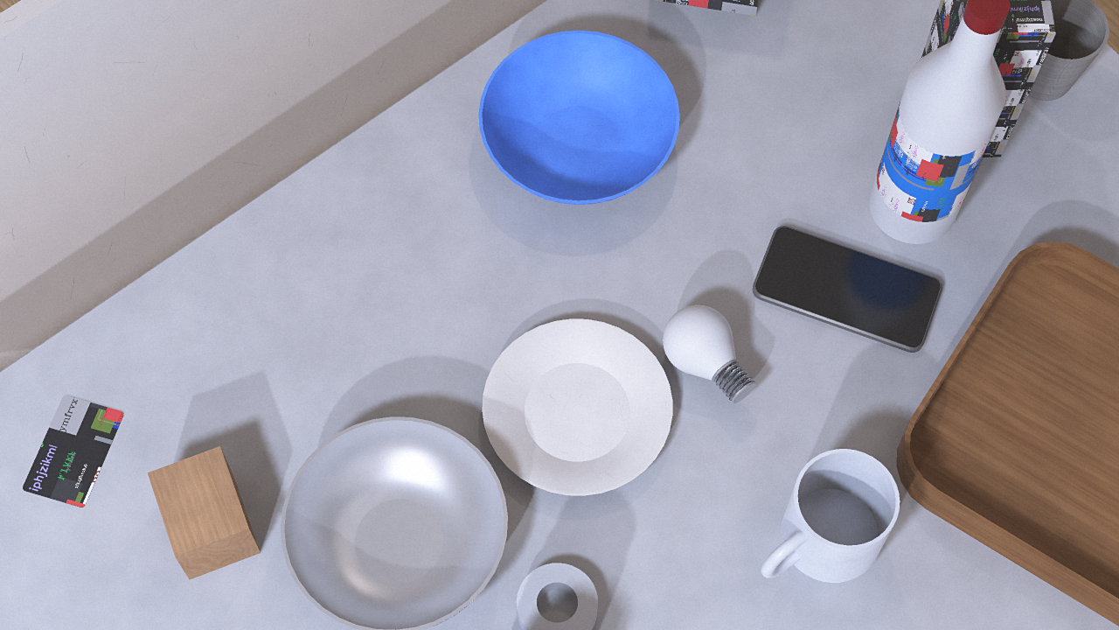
* **the bowl at x=394, y=524 depth value (meters):** 1.4
* **estimated depth of the bottle at x=941, y=129 (meters):** 1.4
* **the phone at x=847, y=289 depth (from camera) (meters):** 1.5
* **the bottle at x=941, y=129–pixel x=1099, y=571 distance (meters):** 0.4
* **pixel x=493, y=27 camera range (meters):** 1.9
* **the cup at x=1073, y=44 depth estimate (meters):** 1.6
* **viewer distance to pixel x=543, y=60 (meters):** 1.6
